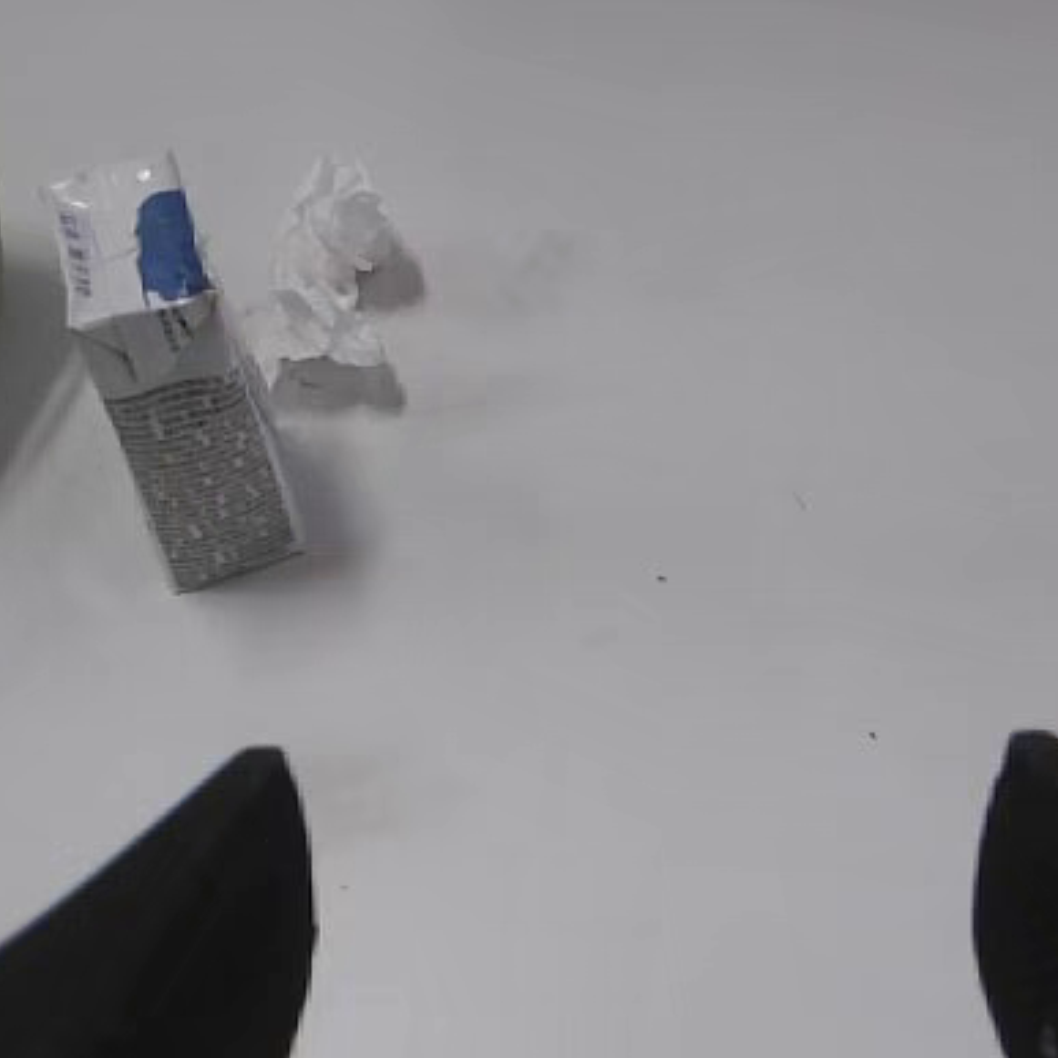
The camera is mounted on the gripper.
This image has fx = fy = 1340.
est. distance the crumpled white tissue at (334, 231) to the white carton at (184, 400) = 12.5 cm
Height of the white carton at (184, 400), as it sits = 10.1 cm
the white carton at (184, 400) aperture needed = 3.5 cm
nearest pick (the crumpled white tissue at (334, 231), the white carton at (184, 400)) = the white carton
